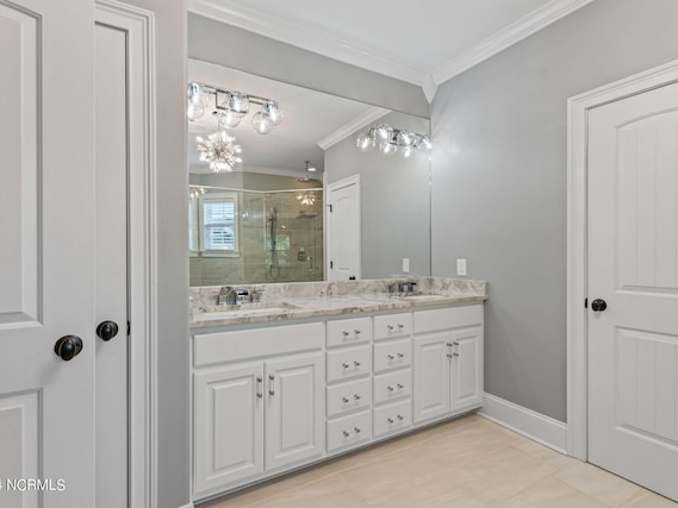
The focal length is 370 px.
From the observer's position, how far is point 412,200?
10.2 feet

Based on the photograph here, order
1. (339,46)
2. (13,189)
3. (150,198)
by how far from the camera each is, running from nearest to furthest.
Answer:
1. (13,189)
2. (150,198)
3. (339,46)

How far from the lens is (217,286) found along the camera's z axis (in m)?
2.27

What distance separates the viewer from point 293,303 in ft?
7.71

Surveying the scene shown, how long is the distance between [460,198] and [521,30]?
114 centimetres

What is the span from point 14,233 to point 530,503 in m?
2.33

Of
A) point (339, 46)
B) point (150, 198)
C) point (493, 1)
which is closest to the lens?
point (150, 198)

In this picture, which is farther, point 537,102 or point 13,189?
point 537,102

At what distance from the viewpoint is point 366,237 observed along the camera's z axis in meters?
2.87

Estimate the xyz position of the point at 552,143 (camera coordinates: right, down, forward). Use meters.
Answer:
(1.30, -0.68, 2.27)

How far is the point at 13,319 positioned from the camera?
1.09 m

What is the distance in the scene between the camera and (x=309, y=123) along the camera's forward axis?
2635 millimetres

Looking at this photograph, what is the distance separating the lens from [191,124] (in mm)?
2185

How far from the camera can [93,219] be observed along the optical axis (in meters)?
1.21

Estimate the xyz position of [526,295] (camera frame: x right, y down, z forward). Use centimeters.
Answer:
(122, 27, 243)

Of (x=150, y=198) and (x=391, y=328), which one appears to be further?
(x=391, y=328)

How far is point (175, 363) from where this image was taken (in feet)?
5.16

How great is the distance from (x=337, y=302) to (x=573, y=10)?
7.17ft

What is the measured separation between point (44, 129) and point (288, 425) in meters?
1.61

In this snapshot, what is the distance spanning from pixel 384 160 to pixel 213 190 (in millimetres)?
1388

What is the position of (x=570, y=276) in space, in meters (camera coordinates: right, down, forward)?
(1.35, 0.13, 2.17)

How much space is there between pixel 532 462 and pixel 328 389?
124cm

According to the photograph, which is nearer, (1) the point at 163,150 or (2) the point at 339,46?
(1) the point at 163,150
